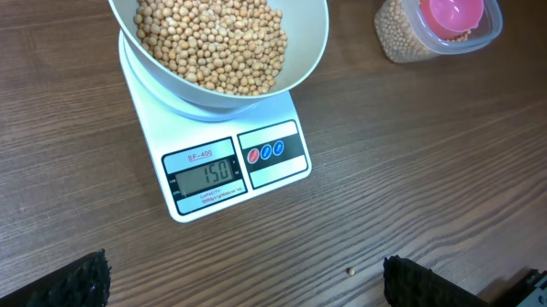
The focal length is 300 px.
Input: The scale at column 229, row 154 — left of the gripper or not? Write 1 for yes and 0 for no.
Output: 1
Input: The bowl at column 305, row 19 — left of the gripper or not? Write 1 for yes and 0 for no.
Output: 0
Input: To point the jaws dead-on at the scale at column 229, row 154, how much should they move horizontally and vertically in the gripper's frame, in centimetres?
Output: left 2.3 / down 4.1
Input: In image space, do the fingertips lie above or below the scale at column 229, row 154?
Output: below
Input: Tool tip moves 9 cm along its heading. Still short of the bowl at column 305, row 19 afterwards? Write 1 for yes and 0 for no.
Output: 1
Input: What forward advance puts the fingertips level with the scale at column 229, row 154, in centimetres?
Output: 18.4
